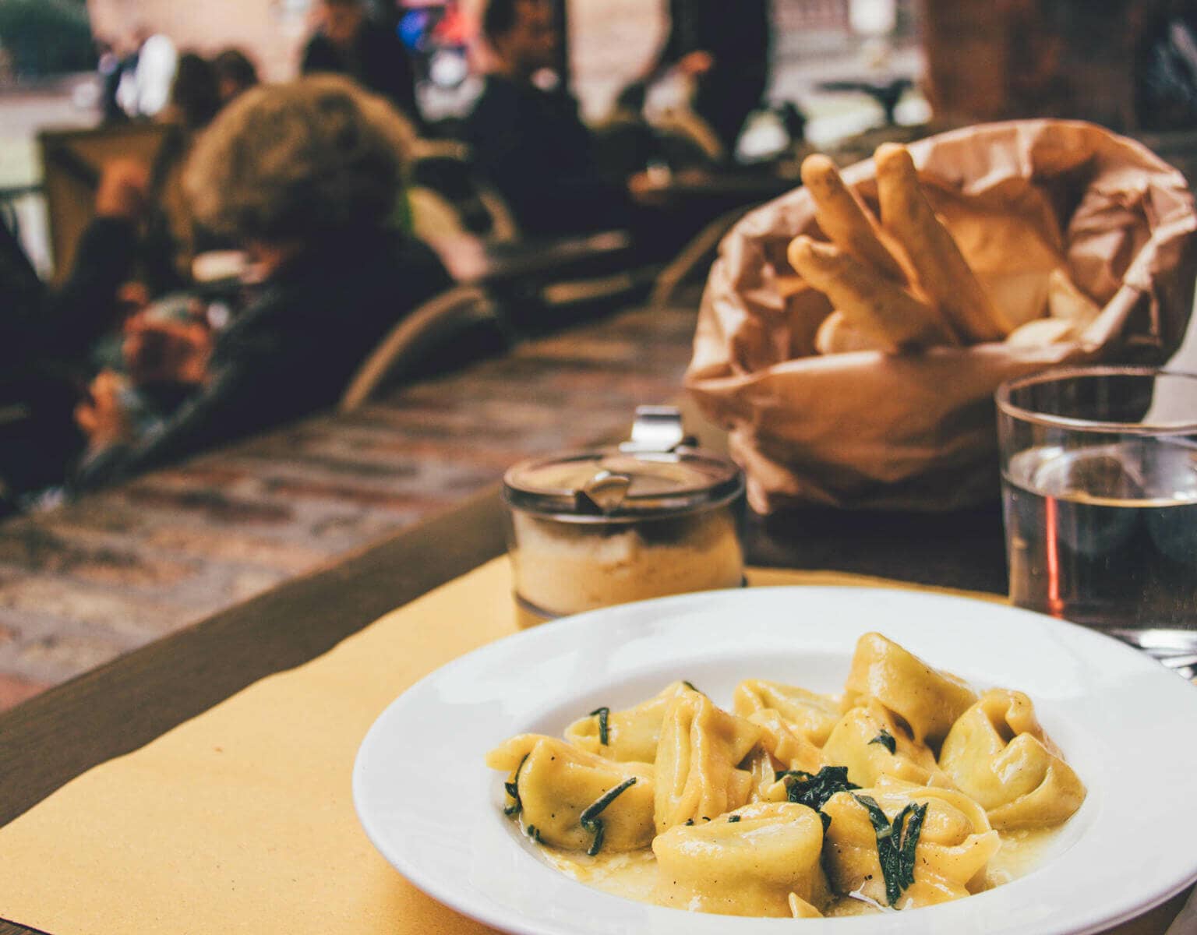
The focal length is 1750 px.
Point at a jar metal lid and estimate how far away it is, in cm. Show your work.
Location: (620, 484)
Opposite edges: (503, 488), (743, 479)
Size in the image = √((743 - 503)² + (488 - 479)²) = 240 px
Actual size ≈ 8.2 cm
Depth = focal length · actual size / size in the image = 1750 · 8.2 / 240 = 59.8 cm
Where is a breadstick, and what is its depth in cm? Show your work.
Location: (933, 248)
Opposite edges: (877, 147), (985, 339)
Size in the image = √((985 - 877)² + (339 - 147)²) = 220 px
Actual size ≈ 7.6 cm
Depth = focal length · actual size / size in the image = 1750 · 7.6 / 220 = 60.5 cm
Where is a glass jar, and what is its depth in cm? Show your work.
Location: (620, 527)
Opposite edges: (510, 544), (743, 510)
Size in the image = √((743 - 510)² + (544 - 510)²) = 235 px
Actual size ≈ 8.0 cm
Depth = focal length · actual size / size in the image = 1750 · 8.0 / 235 = 59.6 cm
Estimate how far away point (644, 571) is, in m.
0.599
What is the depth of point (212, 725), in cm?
55.6
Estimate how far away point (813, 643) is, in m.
0.565
